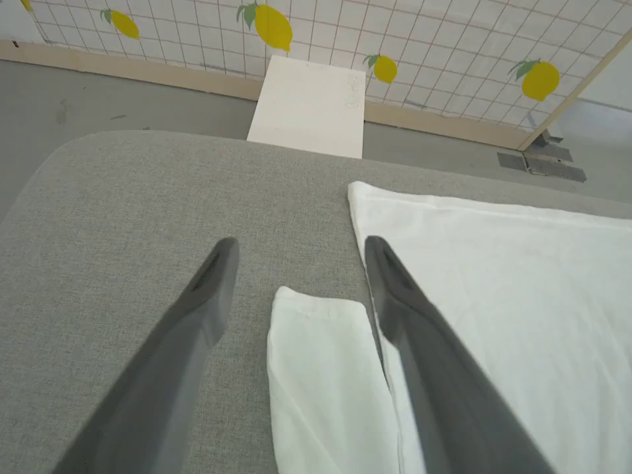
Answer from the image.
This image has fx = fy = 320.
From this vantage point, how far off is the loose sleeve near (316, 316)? 23.0 cm
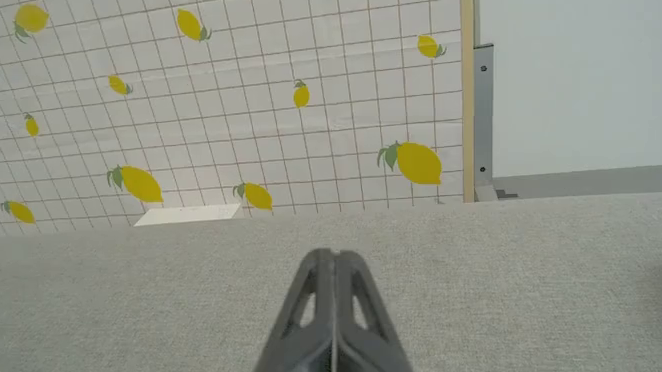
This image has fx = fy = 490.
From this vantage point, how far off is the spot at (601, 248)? 34.5 cm
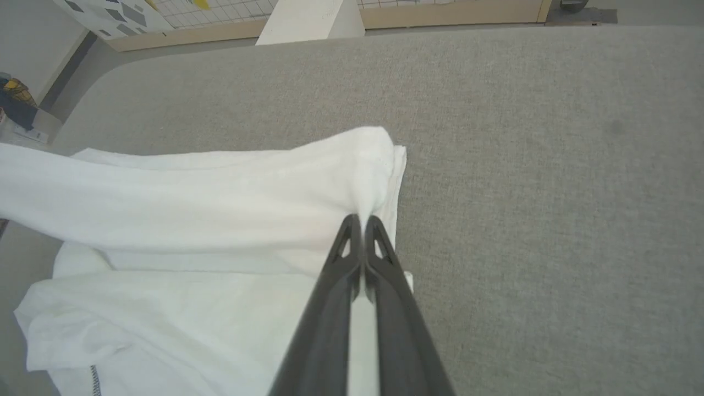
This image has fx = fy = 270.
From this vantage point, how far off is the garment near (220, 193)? 18.6 cm
